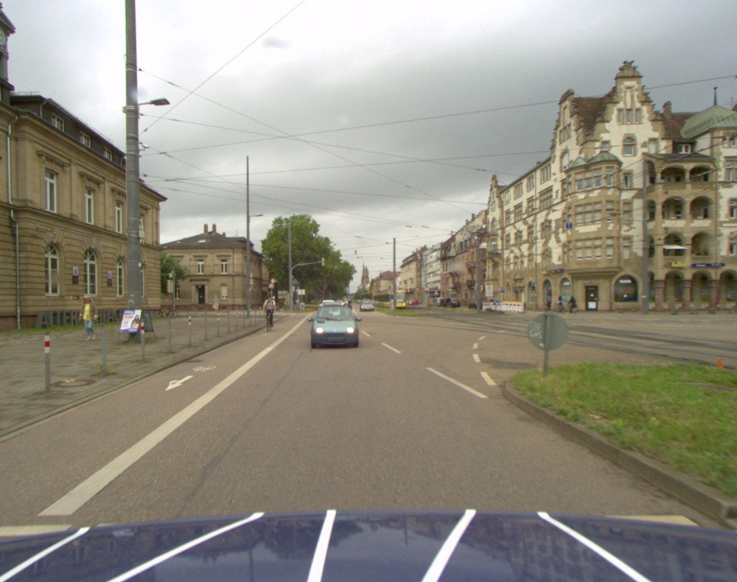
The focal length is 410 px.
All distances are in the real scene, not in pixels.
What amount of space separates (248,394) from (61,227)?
20025mm

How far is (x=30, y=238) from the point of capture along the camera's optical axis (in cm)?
1841

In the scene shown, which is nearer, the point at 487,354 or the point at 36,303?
the point at 487,354

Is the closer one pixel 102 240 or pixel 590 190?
pixel 102 240

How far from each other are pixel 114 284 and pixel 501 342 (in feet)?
78.3

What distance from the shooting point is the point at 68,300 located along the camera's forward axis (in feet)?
68.9

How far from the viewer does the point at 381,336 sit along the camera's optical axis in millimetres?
18348

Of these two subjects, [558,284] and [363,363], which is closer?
[363,363]

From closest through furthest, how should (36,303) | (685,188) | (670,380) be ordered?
(670,380) → (36,303) → (685,188)

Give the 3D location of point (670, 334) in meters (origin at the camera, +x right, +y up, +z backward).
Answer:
(12.29, -1.87, -18.21)

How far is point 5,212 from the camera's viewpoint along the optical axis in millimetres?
17512

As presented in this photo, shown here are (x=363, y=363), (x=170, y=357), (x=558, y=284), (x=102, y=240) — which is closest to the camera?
(x=363, y=363)

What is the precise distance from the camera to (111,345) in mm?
14045

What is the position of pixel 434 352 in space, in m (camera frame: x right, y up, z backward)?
(1.96, -1.94, -13.13)

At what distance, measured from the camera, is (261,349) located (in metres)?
14.2

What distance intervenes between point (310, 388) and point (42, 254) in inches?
761

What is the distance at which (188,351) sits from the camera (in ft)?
42.8

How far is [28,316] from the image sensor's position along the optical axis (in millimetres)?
18081

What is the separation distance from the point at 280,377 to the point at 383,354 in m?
4.25

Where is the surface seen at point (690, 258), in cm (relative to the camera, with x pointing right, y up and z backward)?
(3078, 305, -4315)

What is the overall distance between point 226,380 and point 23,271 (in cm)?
1660

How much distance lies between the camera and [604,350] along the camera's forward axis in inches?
519

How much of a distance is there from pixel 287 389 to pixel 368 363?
3388 millimetres
